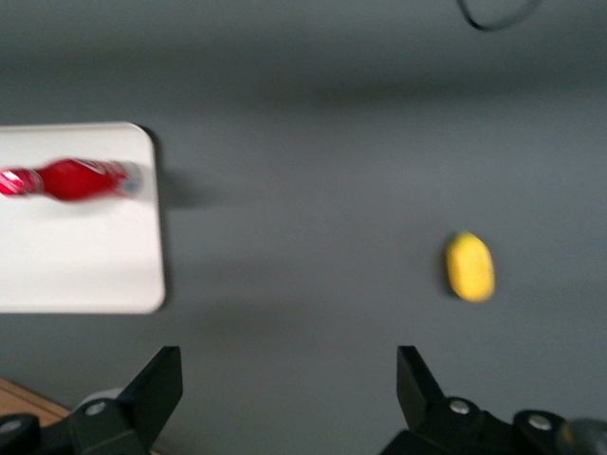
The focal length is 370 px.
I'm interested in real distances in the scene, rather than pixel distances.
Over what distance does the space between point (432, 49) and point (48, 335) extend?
0.665 m

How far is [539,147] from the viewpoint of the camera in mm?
464

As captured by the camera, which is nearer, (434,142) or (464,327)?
(434,142)

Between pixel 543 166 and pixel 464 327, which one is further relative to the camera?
pixel 464 327

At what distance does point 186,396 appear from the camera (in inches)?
21.19

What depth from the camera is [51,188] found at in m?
0.368

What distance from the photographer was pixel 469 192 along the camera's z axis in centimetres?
47.7

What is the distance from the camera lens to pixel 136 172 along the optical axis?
0.491 meters

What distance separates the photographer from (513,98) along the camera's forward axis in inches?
18.01

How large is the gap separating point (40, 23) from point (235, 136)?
0.292 meters

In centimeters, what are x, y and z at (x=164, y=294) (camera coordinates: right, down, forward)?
(-20.3, 9.4, 51.7)

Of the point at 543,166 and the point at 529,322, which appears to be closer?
the point at 543,166

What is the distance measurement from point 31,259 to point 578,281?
2.494 feet

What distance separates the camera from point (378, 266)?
49.7cm

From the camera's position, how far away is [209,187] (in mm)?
492

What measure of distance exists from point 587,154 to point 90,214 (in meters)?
0.666

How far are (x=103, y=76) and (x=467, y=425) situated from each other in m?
0.554

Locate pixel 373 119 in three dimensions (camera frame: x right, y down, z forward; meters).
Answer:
(0.084, -0.139, 0.469)

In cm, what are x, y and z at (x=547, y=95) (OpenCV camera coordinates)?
(30.2, -16.7, 45.5)

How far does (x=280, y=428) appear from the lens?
0.539m

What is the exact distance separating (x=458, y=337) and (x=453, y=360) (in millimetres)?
34
